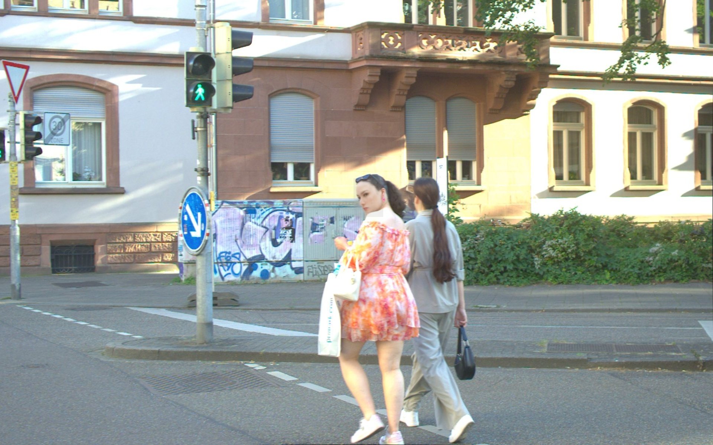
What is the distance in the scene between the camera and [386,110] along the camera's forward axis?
30.7 meters

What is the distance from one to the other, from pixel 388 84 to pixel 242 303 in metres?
11.2

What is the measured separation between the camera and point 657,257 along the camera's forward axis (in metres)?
23.5

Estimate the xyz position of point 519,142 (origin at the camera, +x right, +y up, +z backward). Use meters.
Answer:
(4.20, 1.90, -32.33)

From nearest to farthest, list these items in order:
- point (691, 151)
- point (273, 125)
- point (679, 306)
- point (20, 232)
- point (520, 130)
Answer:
point (679, 306), point (20, 232), point (273, 125), point (520, 130), point (691, 151)

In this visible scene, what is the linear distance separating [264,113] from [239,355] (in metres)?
17.8

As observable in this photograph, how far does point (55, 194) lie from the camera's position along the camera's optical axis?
27.6 meters

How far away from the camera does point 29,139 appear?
27.4 meters

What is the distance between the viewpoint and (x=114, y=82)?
28122mm

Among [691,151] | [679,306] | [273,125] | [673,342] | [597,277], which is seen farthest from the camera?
[691,151]

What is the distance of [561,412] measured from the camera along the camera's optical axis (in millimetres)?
9305

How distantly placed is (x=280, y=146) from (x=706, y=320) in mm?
13856

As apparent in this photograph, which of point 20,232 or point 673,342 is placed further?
point 20,232

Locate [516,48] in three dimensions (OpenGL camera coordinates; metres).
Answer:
(3.99, 4.13, -31.22)

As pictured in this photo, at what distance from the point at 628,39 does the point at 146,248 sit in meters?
14.2

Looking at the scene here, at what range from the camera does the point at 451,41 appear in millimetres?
31473

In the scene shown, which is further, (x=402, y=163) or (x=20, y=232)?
(x=402, y=163)

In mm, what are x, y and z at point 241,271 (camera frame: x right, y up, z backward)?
(-2184, -1035, -24721)

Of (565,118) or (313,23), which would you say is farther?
(565,118)

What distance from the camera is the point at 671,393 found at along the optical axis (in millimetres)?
10290

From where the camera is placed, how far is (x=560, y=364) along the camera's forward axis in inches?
452

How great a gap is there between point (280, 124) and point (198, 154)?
2146mm

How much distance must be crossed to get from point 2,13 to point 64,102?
229 cm
